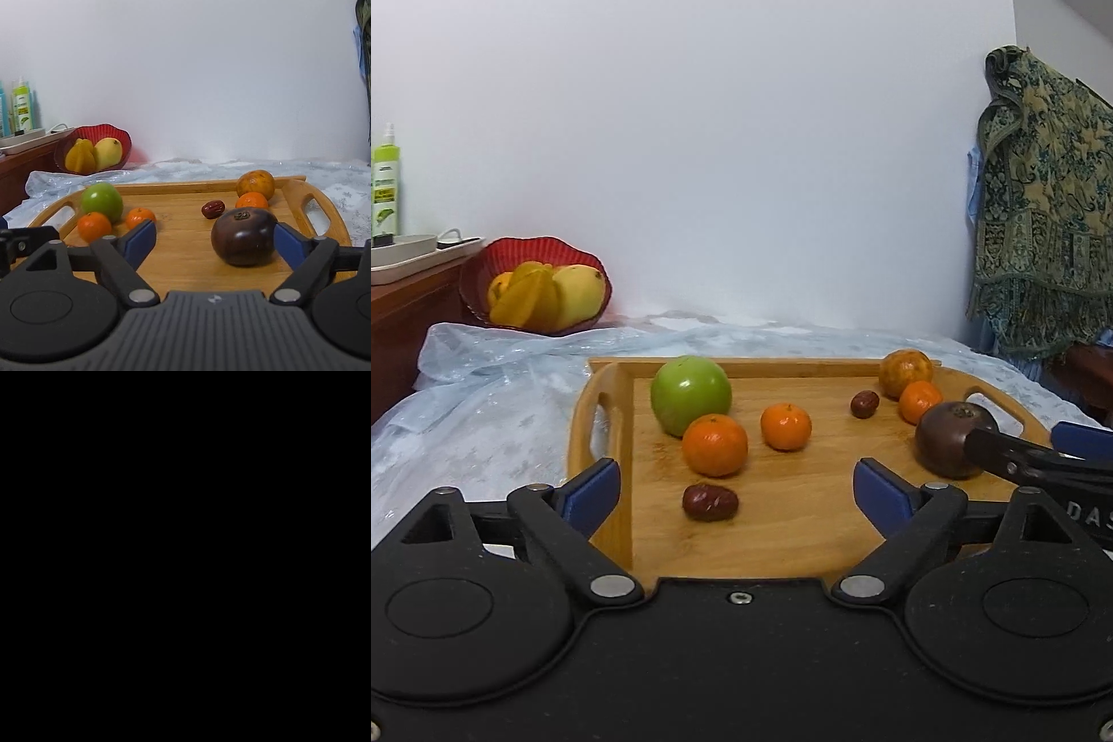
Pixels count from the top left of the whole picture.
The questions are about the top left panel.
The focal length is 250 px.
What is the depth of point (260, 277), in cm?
20.3
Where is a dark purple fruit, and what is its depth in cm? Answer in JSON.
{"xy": [243, 236], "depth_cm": 20.6}
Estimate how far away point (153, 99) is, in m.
0.700
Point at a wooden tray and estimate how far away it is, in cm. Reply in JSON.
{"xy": [184, 252], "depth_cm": 24.8}
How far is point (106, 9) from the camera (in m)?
0.627
